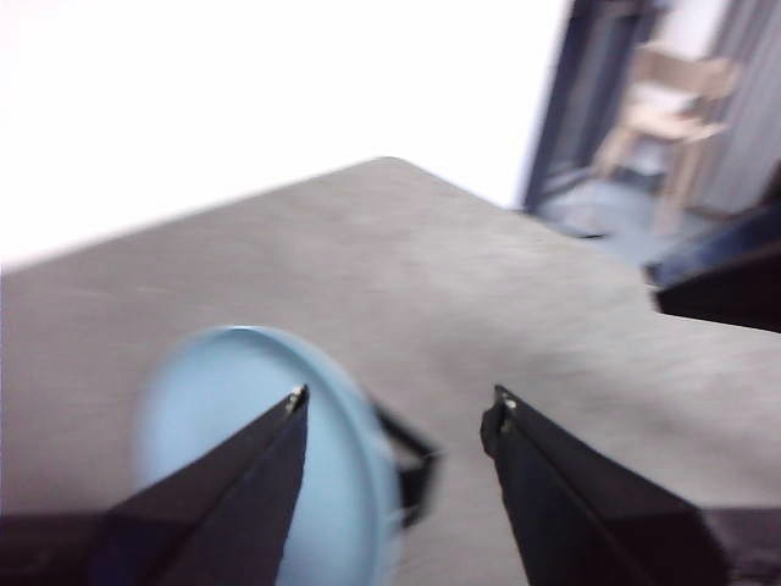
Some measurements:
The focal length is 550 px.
Sideways, where's the pale blue plate @ (227, 415) compared to the fingertips?
0.118 meters left
Looking at this frame, how far are the fingertips from the rack handle @ (414, 465)?
about 0.309 meters
Based on the hand-eye camera, up or down to aim at the pale blue plate @ (227, 415)?
down
